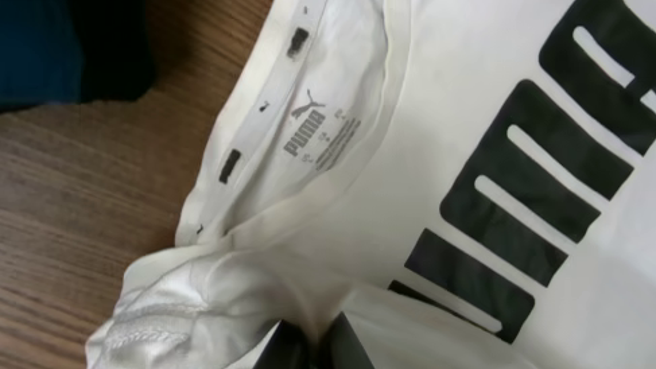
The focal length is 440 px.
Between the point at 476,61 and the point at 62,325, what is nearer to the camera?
the point at 62,325

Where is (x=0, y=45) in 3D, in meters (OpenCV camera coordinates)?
(-0.070, -0.030, 0.091)

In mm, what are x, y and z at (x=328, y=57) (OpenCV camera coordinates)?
(0, -55, 187)

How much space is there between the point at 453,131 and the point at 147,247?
0.148 meters

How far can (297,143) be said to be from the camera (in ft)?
0.623

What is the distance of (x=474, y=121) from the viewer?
212mm

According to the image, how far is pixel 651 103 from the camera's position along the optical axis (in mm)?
238

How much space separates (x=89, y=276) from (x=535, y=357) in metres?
0.235

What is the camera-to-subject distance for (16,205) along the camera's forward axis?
0.544 feet

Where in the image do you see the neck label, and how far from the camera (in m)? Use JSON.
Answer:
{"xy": [318, 135], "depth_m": 0.192}

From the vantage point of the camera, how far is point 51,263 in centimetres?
17.4

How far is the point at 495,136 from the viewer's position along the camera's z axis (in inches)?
8.52

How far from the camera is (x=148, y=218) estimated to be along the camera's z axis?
0.180m

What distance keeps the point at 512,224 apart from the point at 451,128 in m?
0.064

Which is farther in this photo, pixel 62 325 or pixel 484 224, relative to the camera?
pixel 484 224

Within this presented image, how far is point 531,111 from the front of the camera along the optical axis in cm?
21.9

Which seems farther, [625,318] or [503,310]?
[625,318]

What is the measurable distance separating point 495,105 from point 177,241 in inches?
6.33
